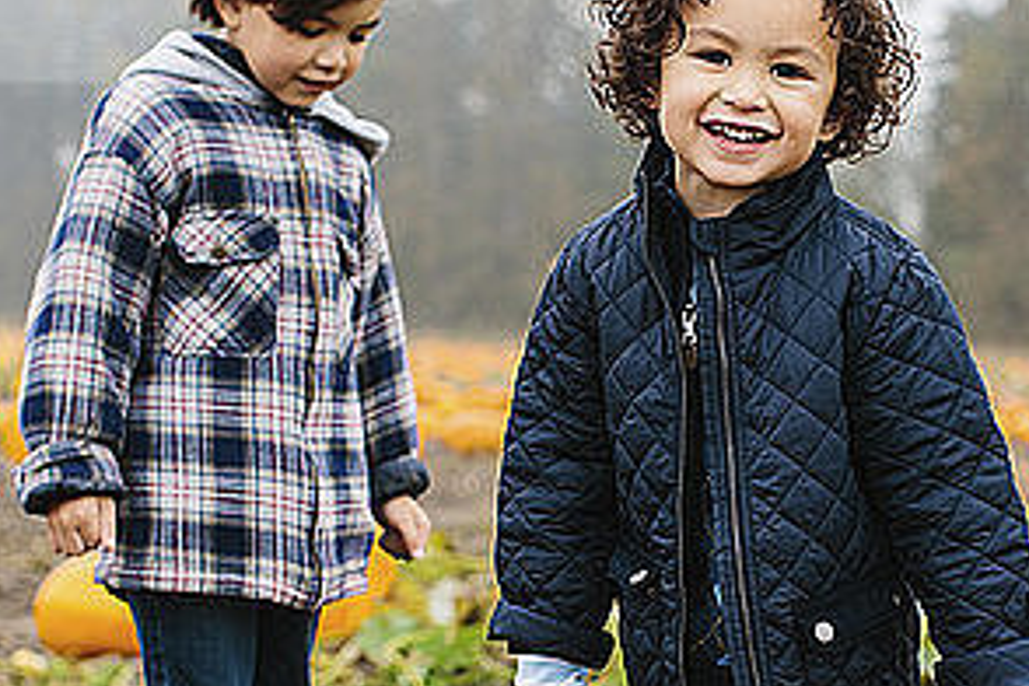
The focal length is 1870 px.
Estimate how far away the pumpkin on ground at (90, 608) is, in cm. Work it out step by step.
Edges: (31, 614), (130, 614)
Actual span: about 24.8 cm
Apparent span = 130 - 31 = 99 px
Distance from the camera = focal length * actual span / apparent span = 1870 * 24.8 / 99 = 468.4 cm
